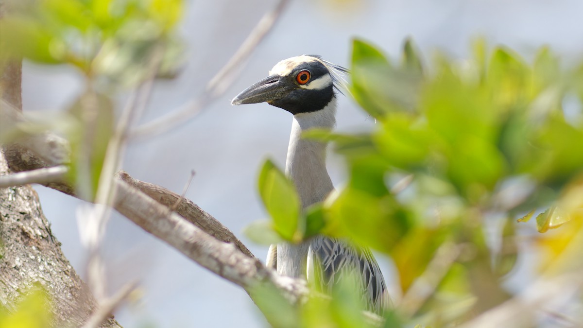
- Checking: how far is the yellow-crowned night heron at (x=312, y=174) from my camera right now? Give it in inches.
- 42.5 inches from the camera.
